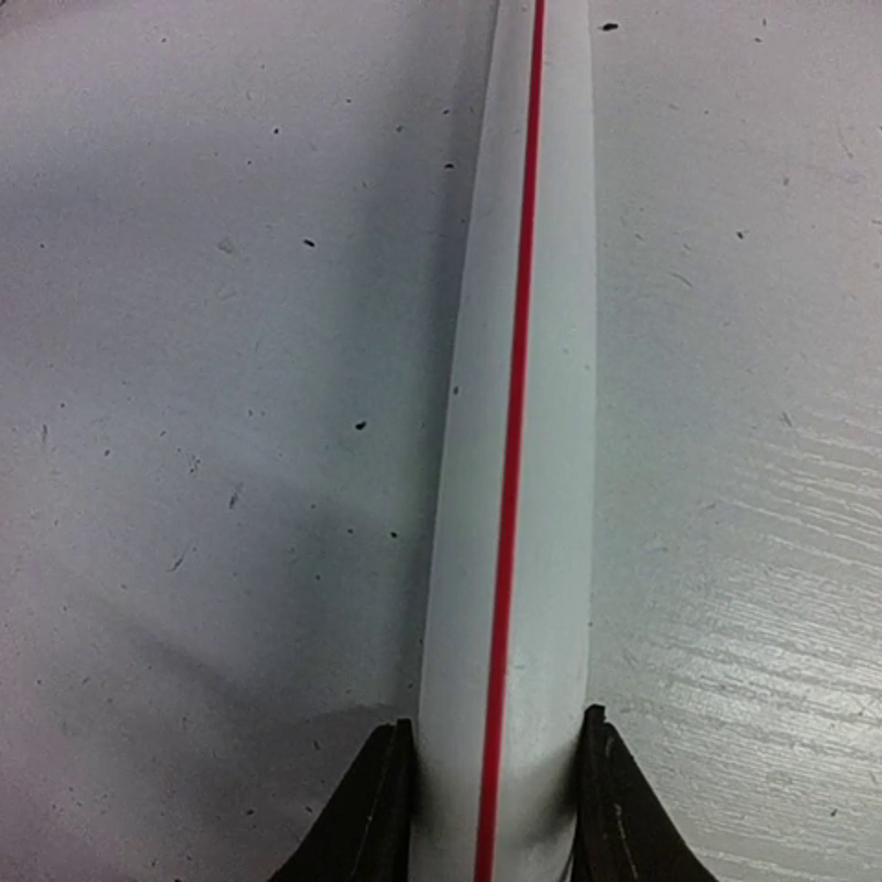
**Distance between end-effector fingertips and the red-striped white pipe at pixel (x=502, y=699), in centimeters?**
1 centimeter.

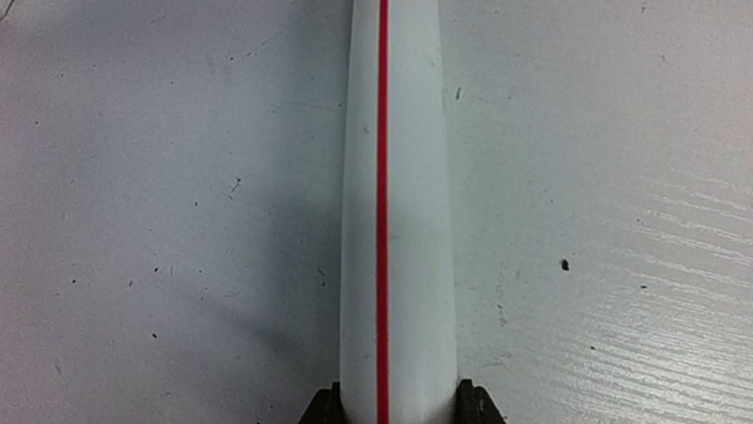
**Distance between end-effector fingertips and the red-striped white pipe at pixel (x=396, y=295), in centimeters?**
3 centimeters.

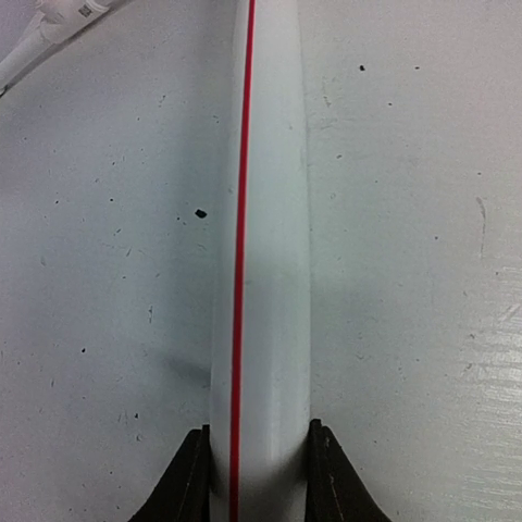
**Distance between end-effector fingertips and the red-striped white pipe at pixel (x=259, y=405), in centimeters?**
2 centimeters.

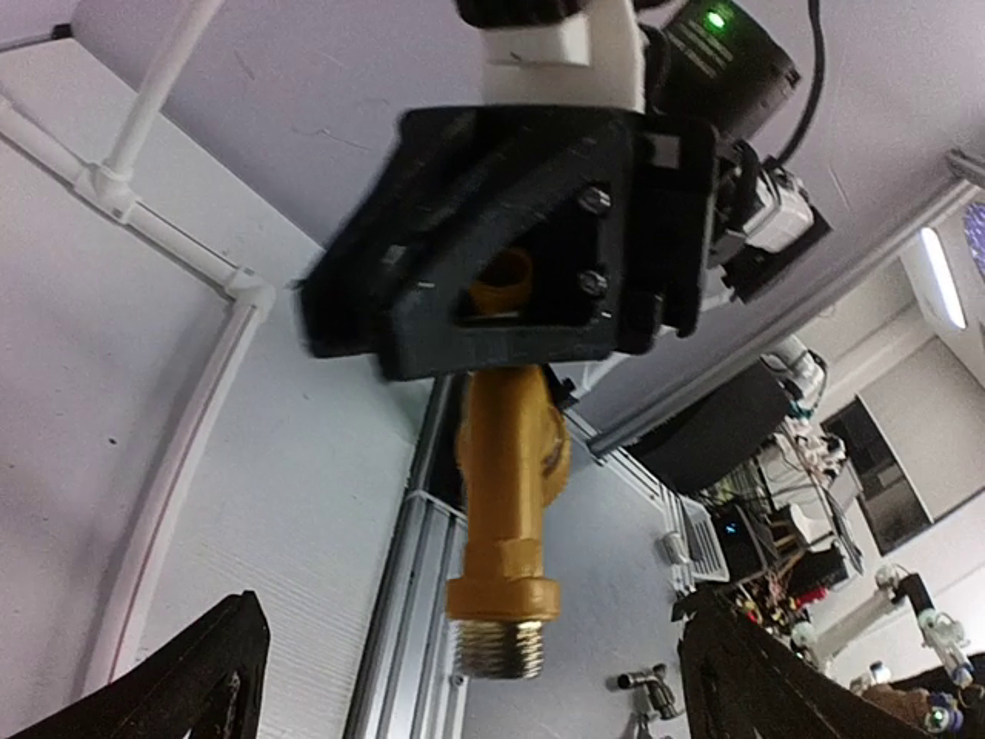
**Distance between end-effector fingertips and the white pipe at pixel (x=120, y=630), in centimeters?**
30 centimeters.

